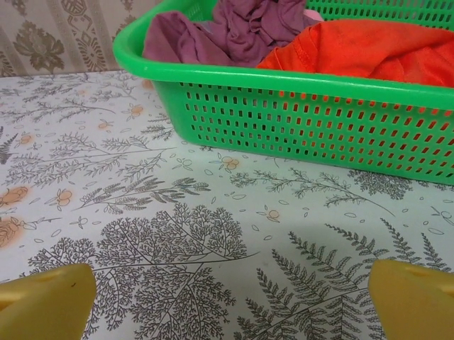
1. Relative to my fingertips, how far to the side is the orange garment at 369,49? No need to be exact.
The off-center distance of the orange garment at 369,49 from the gripper centerline is 11 centimetres right.
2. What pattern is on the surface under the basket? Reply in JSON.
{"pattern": "ferns, leafy sprigs and small flowers"}
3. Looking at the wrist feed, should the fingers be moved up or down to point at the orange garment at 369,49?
In the wrist camera frame, the gripper points at the orange garment at 369,49 by going up.
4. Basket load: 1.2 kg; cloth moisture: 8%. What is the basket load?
1.2 kg
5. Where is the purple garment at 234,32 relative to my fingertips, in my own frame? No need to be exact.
The end effector reaches the purple garment at 234,32 with its fingertips after moving 1 centimetre right, 8 centimetres up and 28 centimetres forward.
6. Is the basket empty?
No, it holds cloth.
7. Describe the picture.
A green plastic basket holding purple and orange-red cloth sits on a light, plant-patterned surface, with two yellow gripper fingers at the lower corners.
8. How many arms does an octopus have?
Eight arms
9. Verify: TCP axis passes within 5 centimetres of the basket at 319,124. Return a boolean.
false
